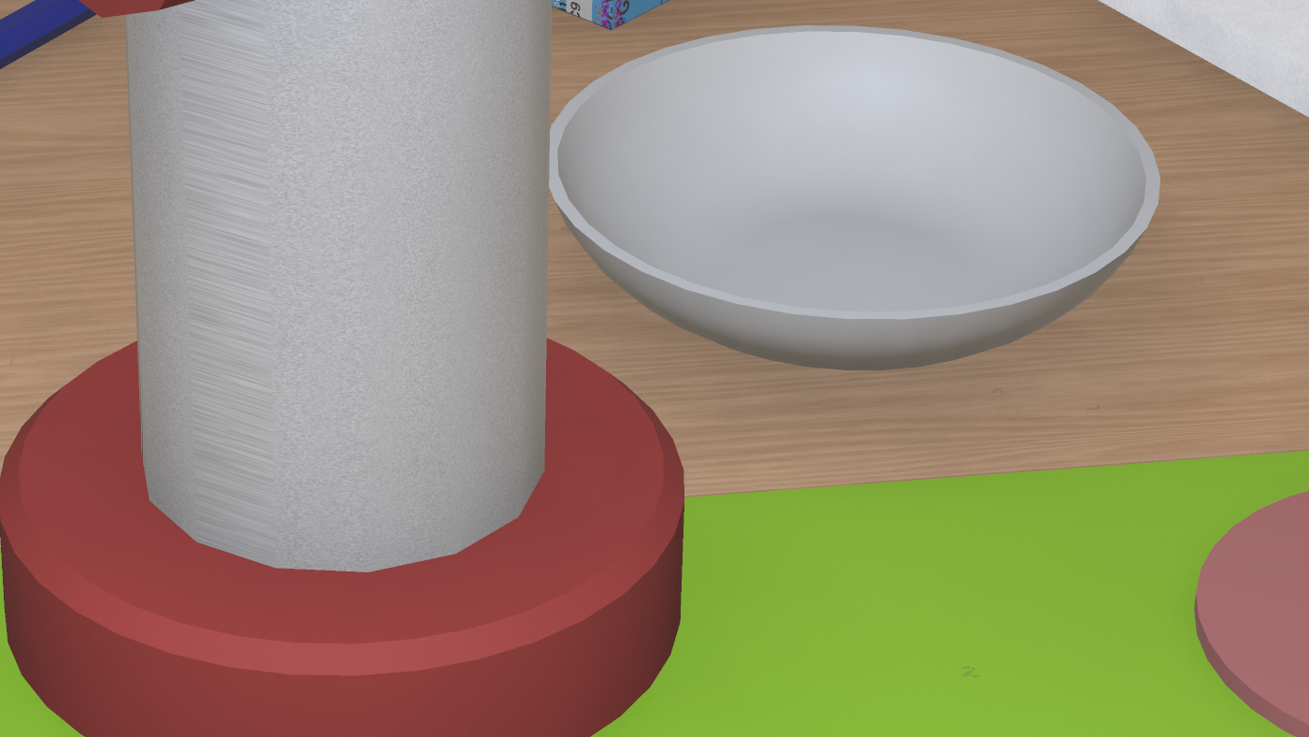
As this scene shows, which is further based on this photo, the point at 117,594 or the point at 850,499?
the point at 850,499

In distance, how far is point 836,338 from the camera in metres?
0.90

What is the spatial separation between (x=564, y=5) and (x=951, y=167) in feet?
0.42

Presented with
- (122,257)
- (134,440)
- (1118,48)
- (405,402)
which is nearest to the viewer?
(405,402)

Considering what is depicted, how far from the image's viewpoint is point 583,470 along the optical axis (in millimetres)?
835

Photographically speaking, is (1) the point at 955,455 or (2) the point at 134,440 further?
(1) the point at 955,455

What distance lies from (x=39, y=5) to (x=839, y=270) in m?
0.21

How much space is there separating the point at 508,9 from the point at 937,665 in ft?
0.54

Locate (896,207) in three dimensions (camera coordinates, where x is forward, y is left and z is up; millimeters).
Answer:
(990, -54, 36)

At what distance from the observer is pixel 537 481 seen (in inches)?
32.70

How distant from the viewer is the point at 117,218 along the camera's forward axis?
985 mm

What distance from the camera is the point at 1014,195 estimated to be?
98.3 cm

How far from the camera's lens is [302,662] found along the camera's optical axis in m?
0.78

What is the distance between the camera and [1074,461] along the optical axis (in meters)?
0.91

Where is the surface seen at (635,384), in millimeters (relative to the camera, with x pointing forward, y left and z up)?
(930, 4, -3)

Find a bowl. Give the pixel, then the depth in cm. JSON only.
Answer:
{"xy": [851, 192], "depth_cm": 99.4}

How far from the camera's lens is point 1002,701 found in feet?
2.74

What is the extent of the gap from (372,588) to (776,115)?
0.775ft
